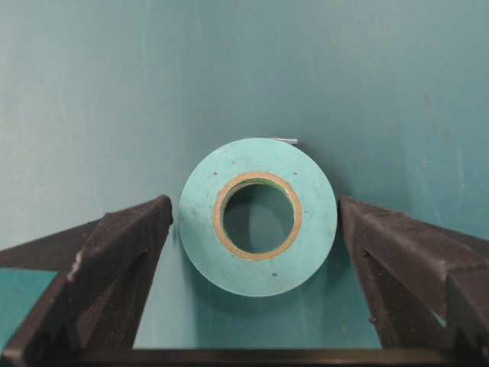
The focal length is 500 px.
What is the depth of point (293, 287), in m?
0.161
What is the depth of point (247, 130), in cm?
18.3
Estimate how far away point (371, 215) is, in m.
0.128
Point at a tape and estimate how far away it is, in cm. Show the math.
Location: (247, 162)
Edges: (257, 138), (257, 296)
Size in pixels = 296 - 138 = 158 px
Physical size ≈ 5.3 cm
Distance from the camera = focal length · physical size / size in pixels = 500 · 5.3 / 158 = 16.8 cm
